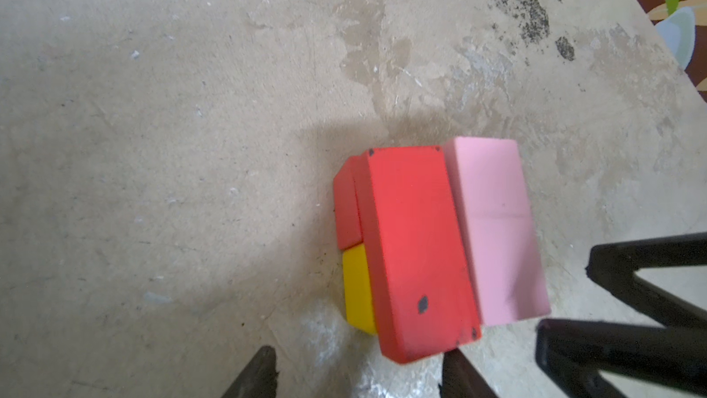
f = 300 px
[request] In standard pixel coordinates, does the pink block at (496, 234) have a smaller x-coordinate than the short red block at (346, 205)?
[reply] no
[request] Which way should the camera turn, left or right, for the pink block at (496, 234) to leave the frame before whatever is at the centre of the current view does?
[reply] left
